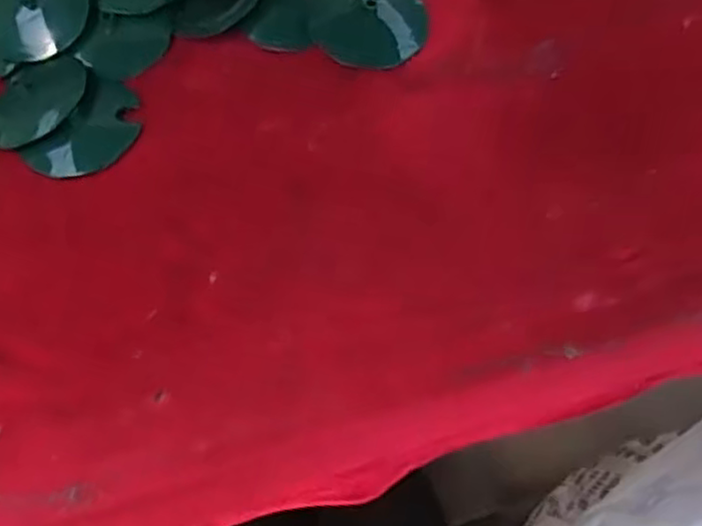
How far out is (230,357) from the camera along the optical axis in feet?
1.127

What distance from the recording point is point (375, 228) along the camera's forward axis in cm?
38.1

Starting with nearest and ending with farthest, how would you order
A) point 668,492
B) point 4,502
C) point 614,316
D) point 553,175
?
point 4,502, point 614,316, point 553,175, point 668,492

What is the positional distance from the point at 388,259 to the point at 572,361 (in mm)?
105

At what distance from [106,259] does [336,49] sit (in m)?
0.195

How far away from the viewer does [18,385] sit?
34.4 cm

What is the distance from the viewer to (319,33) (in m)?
0.453

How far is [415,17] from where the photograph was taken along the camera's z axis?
1.503ft

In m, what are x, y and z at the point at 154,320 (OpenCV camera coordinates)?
(-0.102, 0.030, 0.357)

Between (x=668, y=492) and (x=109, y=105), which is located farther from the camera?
(x=668, y=492)

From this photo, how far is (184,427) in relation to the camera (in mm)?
329

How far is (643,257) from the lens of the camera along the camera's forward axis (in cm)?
35.9

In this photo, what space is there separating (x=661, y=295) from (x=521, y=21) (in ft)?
0.667

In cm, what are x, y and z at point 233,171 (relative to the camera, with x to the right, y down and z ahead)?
(-6.8, -5.3, 40.5)

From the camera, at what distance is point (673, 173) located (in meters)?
0.385

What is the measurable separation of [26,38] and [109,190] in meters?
0.153

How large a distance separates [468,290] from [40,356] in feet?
0.730

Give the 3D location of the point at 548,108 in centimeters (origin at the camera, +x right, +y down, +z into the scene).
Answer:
(11.5, -9.0, 41.6)

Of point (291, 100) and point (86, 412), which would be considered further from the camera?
point (291, 100)

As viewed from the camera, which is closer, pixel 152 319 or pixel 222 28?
pixel 152 319

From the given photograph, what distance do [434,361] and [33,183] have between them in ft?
0.848

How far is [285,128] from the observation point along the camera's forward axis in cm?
41.9

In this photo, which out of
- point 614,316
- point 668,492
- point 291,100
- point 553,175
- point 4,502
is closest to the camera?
point 4,502
